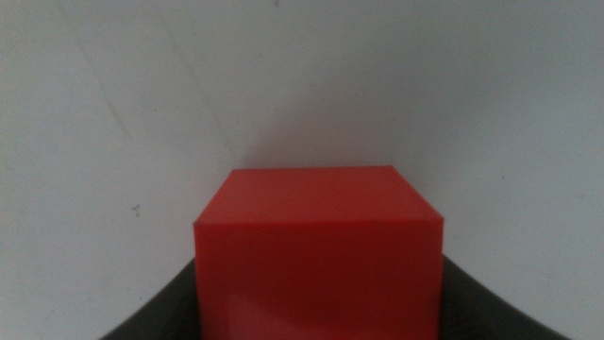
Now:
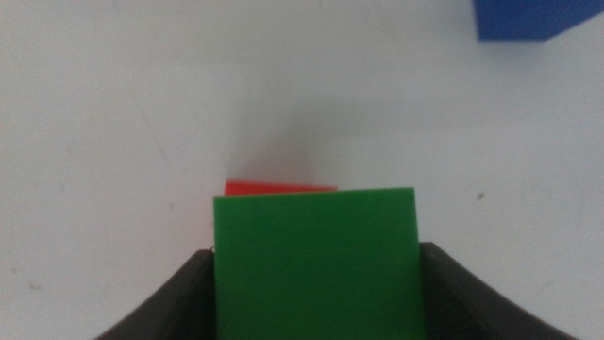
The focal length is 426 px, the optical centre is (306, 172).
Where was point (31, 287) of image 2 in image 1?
out of view
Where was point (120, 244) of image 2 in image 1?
[58, 261]
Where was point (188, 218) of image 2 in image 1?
[161, 229]
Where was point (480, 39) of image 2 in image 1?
out of view
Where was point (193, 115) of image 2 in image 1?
[167, 59]
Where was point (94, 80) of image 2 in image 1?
out of view
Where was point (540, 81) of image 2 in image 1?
out of view
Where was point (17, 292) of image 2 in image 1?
out of view
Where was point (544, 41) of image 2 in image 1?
out of view
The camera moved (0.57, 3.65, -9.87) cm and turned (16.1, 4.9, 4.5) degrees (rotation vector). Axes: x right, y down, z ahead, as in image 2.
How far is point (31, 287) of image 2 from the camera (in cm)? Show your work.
In image 1: out of view, so can't triangulate
Depth by eye ≈ 21.0 cm
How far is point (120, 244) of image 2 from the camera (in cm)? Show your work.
In image 1: (58, 261)
Lens distortion: small
Without the rotation = (58, 261) rotated by (-16.1, -4.9, -4.5) degrees = (-13, 433)
Parallax in y = 433 − 244 = 189 px
Pixels from centre = 433 − 172 = 261 px
Depth = (focal length × move down − pixels from centre × move ahead) ÷ parallax = (426 × 3.65 − 261 × (-9.87)) ÷ 189 = (1554.9 − (-2576.07)) ÷ 189 = 4130.97 ÷ 189 = 21.9 cm
